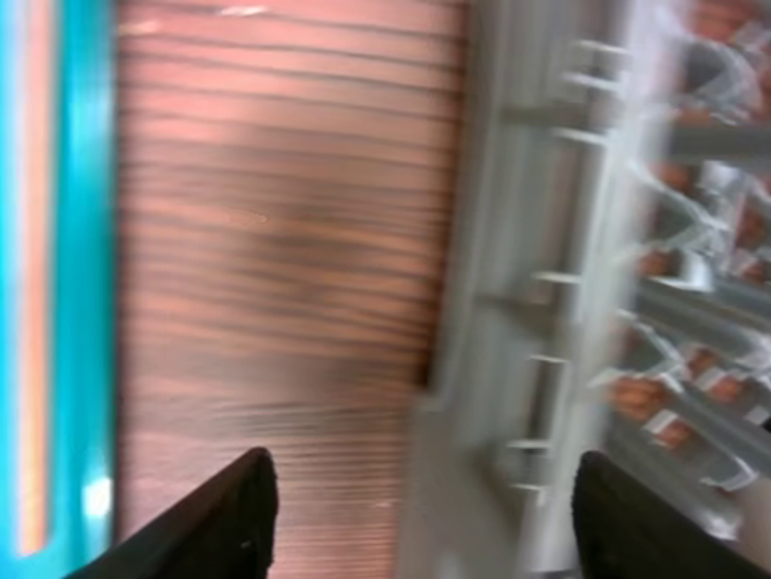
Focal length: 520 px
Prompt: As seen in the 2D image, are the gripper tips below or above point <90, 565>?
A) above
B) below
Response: A

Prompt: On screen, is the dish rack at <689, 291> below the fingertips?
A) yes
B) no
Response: B

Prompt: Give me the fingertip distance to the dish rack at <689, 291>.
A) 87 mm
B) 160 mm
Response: B

